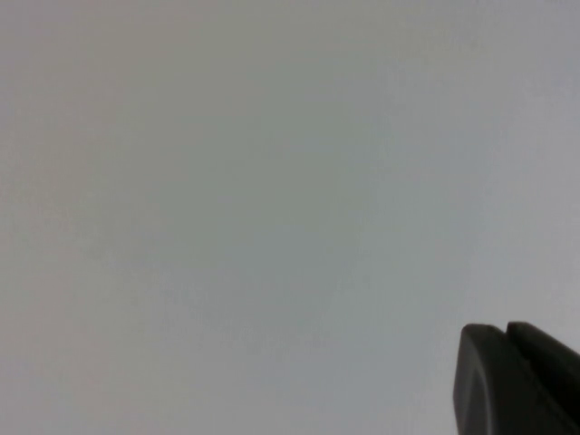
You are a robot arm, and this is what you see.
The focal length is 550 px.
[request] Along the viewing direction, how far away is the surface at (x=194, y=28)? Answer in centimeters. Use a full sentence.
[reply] The surface at (x=194, y=28) lies at roughly 41.1 cm from the camera.
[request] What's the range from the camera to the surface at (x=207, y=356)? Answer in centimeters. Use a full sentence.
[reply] The surface at (x=207, y=356) has a depth from the camera of 42.9 cm.
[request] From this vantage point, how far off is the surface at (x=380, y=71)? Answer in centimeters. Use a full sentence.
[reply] The surface at (x=380, y=71) has a depth from the camera of 40.9 cm.
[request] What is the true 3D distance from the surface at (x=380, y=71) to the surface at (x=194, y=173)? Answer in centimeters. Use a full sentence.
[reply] Measured in 3D, the distance from the surface at (x=380, y=71) to the surface at (x=194, y=173) is 15.9 cm.
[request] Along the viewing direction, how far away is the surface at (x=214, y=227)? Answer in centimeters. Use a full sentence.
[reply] The image puts the surface at (x=214, y=227) at a depth of 42.2 cm.
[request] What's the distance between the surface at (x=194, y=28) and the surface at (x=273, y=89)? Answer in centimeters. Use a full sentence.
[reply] A straight line from the surface at (x=194, y=28) to the surface at (x=273, y=89) would be 7.4 cm long.
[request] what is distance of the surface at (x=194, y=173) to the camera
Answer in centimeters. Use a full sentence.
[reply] The surface at (x=194, y=173) sits 41.8 cm from the camera.
